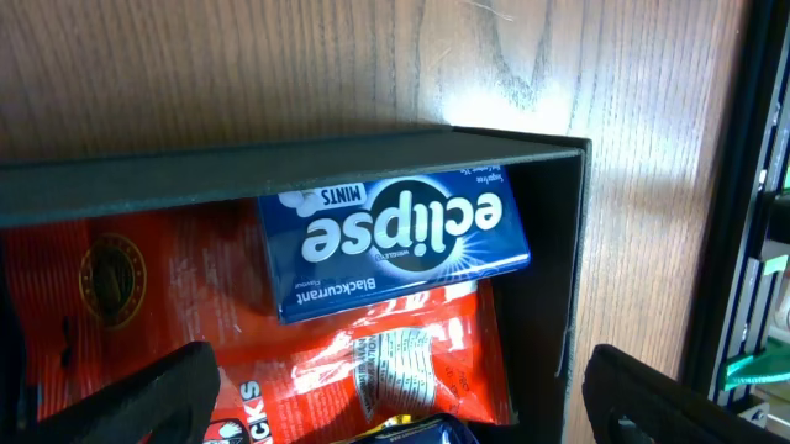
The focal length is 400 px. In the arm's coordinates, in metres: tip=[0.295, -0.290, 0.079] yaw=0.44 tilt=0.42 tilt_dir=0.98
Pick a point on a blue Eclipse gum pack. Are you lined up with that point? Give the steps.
Blue Eclipse gum pack: pixel (374, 241)
Spot straight below the gripper: (354, 301)
Gap right in the image ~ 0.003 m
Gap up in the image ~ 0.023 m
Image right, in the arm's axes = (cos(yaw), sin(yaw)) = (cos(0.44), sin(0.44)) = (0.905, 0.426)
Image up, in the arm's axes = (-sin(yaw), cos(yaw)) = (-0.426, 0.905)
Move = gap right * image right + gap up * image up = 0.003 * (0.905, 0.426) + 0.023 * (-0.426, 0.905) = (-0.007, 0.022) m
Target = tip + move = (0.295, -0.290) + (-0.007, 0.022) = (0.288, -0.268) m
Length of the move = sqrt((-0.007)**2 + 0.022**2) = 0.023 m
Lined up (within 0.02 m)? 0.023 >= 0.02, so no
